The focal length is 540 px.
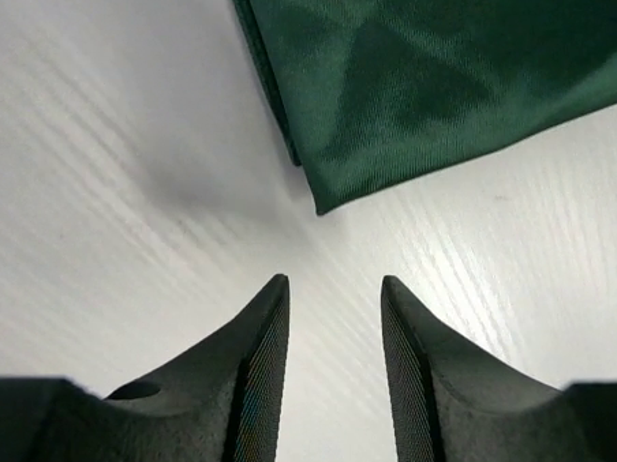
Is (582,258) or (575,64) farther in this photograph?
(582,258)

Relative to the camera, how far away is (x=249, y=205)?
0.522ft

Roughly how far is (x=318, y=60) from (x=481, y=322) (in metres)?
0.126

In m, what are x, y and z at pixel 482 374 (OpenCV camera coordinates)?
(0.027, 0.022, 0.080)

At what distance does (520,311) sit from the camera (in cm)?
21.2

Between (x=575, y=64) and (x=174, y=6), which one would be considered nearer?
(x=174, y=6)

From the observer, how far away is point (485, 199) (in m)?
0.178

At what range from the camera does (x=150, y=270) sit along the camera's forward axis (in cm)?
16.3

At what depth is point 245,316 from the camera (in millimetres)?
114

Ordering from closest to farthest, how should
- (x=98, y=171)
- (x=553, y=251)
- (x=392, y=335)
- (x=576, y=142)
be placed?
(x=392, y=335)
(x=98, y=171)
(x=576, y=142)
(x=553, y=251)

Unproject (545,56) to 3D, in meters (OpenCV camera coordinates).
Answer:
(0.067, -0.050, 0.146)

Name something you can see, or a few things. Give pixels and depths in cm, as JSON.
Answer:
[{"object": "napkin", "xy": [453, 30], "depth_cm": 14.1}]

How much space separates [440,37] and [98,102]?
8.9cm

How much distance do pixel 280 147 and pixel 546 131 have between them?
0.088 m

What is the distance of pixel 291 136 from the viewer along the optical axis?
0.495ft

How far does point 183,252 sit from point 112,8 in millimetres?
69

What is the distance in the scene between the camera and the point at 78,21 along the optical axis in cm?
12.4

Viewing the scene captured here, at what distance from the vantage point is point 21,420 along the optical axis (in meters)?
0.034
